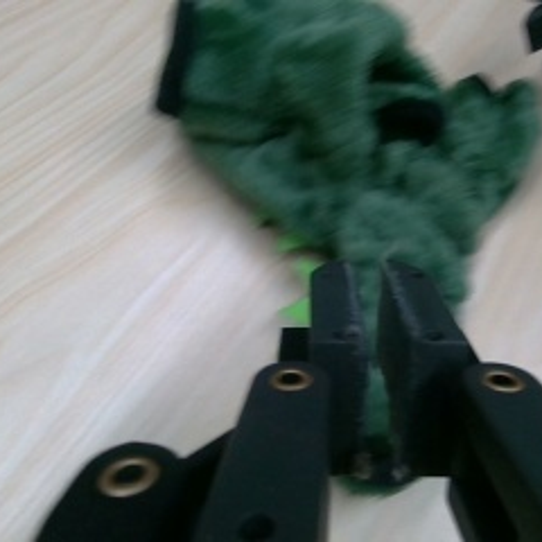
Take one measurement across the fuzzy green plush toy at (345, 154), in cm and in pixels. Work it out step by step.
Physical span ≈ 16.5 cm
Edge pixels: (169, 59), (479, 226)
Span in pixels = √((479 - 169)² + (226 - 59)²) = 352 px
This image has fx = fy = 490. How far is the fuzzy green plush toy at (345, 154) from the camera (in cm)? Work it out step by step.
Depth = focal length × physical span / span in pixels = 490 × 16.5 / 352 = 23.0 cm
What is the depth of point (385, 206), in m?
0.218
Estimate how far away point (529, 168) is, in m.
0.287
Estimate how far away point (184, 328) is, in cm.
19.9
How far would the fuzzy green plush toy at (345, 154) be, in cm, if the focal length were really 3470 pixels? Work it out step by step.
Depth = focal length × physical span / span in pixels = 3470 × 16.5 / 352 = 162.7 cm
